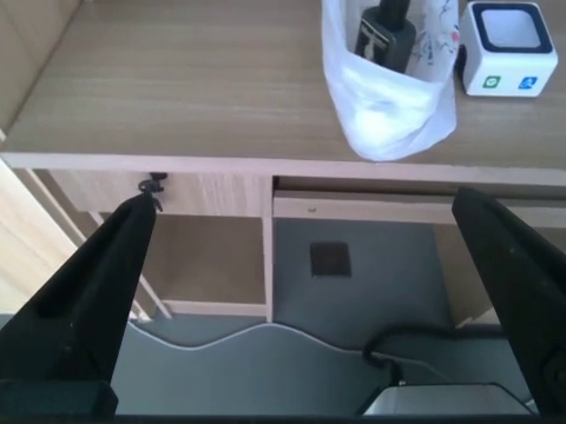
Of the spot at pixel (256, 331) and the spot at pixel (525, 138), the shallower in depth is the spot at pixel (525, 138).
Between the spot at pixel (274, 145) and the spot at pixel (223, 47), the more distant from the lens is the spot at pixel (223, 47).
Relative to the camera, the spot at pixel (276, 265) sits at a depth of one hundred nineteen centimetres.
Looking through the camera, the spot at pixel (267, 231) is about sixty-five centimetres away.
